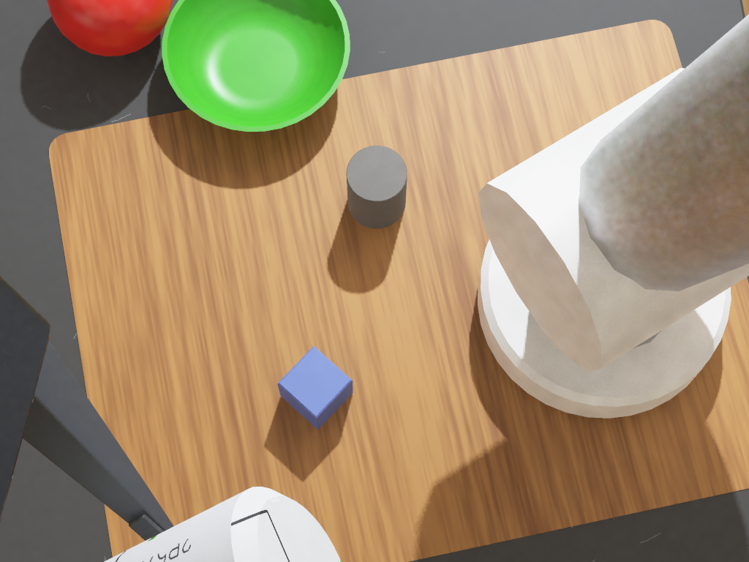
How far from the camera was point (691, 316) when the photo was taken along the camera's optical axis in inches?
32.52

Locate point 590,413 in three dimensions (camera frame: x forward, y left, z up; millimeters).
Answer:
(831, -118, -72)

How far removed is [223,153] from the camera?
2.936ft

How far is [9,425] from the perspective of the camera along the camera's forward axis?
456mm

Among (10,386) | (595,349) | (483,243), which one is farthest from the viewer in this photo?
(483,243)

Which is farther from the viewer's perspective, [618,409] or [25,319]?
[618,409]

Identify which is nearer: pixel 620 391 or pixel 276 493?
pixel 276 493

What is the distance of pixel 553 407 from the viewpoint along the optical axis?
84.2cm

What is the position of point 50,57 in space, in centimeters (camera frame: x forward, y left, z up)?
(91.5, 19.5, 13.4)

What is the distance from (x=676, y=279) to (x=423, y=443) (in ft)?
0.748

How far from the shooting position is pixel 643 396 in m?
0.814

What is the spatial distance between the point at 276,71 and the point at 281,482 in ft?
0.809

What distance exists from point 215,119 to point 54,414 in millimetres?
387

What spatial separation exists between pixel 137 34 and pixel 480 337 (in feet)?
0.860

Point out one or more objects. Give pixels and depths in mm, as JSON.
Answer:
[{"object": "cube", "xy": [315, 387], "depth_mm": 820}]

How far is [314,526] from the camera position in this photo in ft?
1.713

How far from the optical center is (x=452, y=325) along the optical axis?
86.1 centimetres

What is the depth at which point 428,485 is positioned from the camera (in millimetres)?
832
